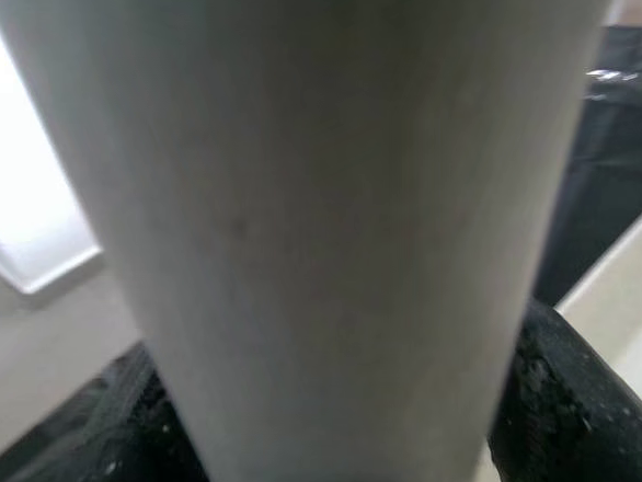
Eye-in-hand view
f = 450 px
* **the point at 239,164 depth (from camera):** 4.1 cm.
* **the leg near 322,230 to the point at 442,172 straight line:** 1.3 cm.
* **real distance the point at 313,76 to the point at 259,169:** 1.0 cm.
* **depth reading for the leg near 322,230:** 4.4 cm.
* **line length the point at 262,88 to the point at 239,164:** 0.7 cm.
